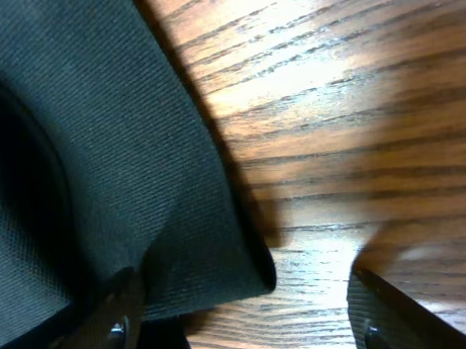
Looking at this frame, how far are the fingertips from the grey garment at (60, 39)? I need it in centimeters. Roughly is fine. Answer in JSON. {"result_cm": 8}
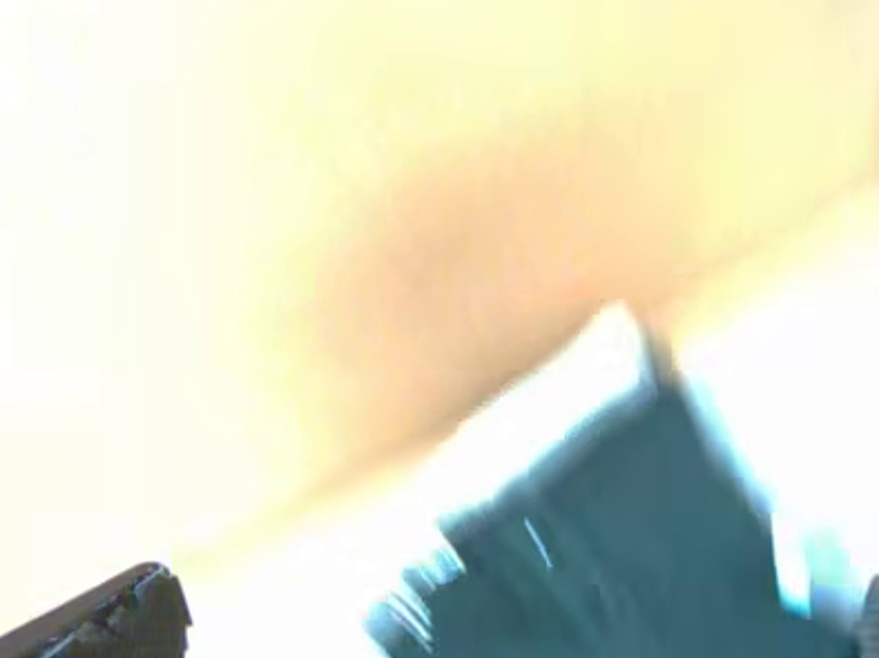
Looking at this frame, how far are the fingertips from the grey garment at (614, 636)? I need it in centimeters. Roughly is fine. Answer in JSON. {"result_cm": 31}
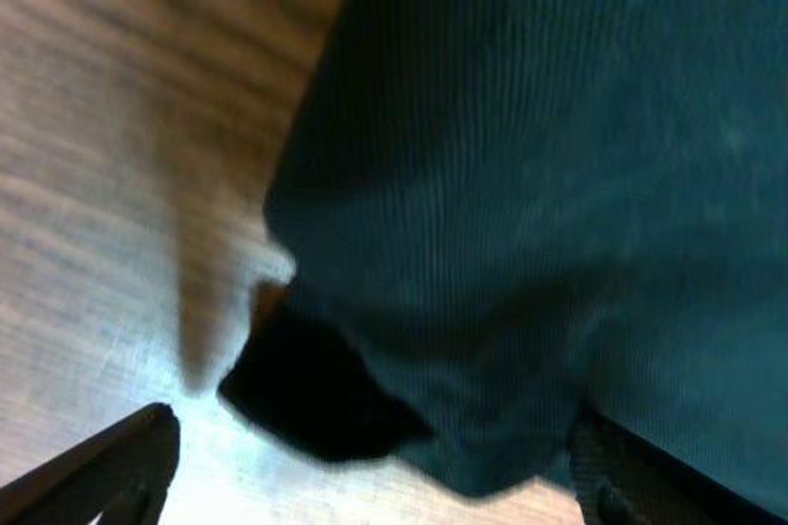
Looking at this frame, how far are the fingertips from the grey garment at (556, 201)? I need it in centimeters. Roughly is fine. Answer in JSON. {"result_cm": 6}
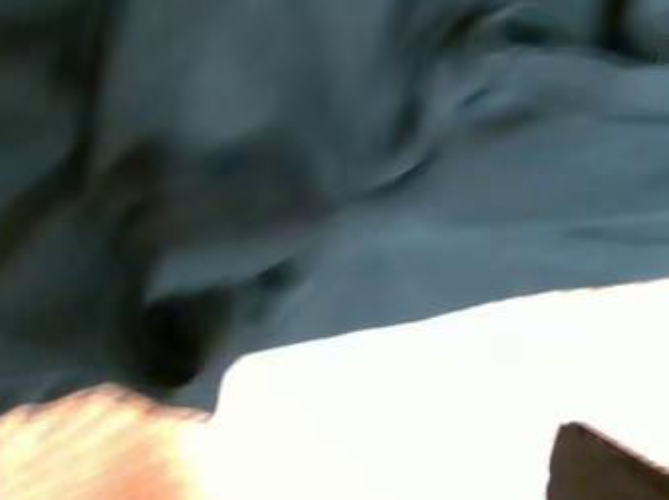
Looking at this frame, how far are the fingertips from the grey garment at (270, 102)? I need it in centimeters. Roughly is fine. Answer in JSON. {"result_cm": 15}
